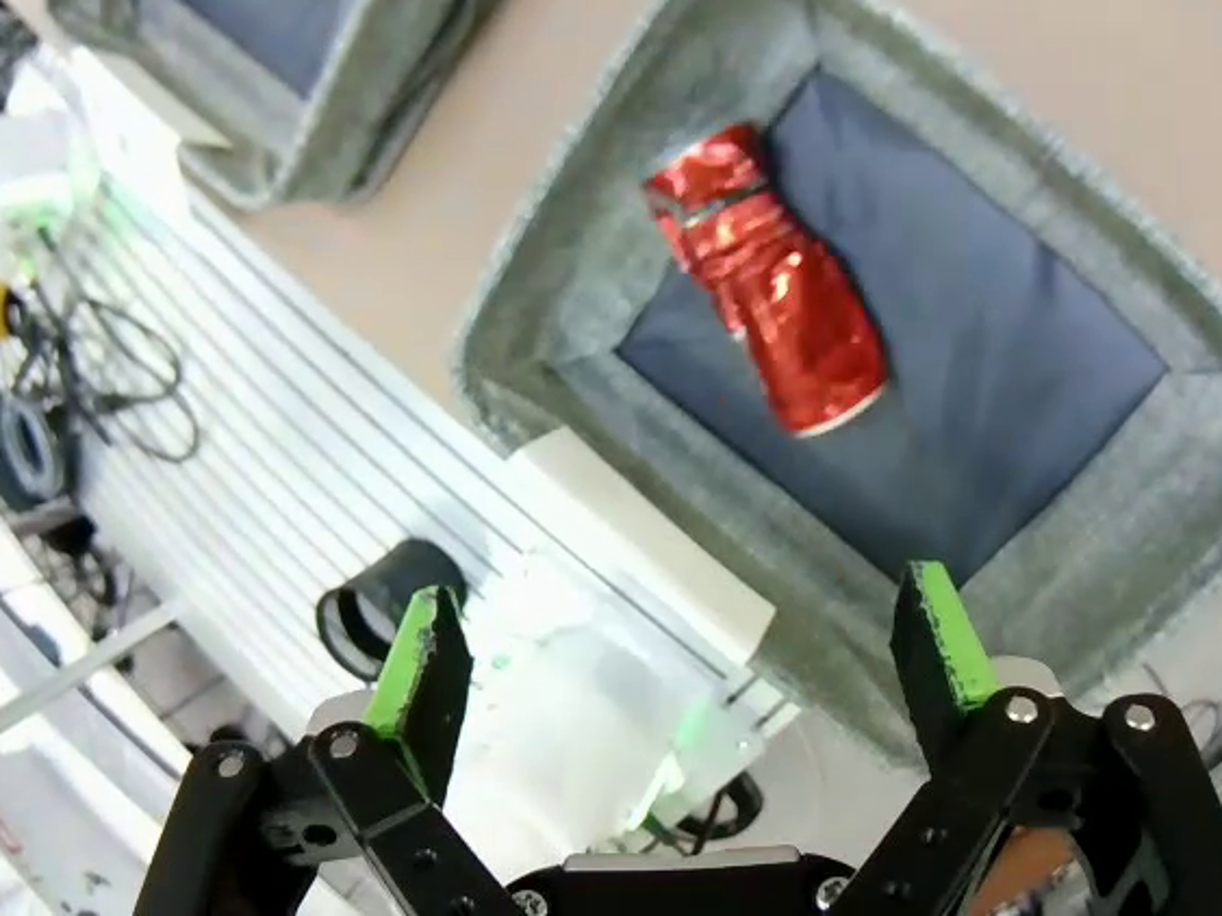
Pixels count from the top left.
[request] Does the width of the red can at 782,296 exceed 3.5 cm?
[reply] Yes.
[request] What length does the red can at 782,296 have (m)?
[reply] Roughly 0.125 m.
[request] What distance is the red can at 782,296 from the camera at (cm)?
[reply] Roughly 29.8 cm.
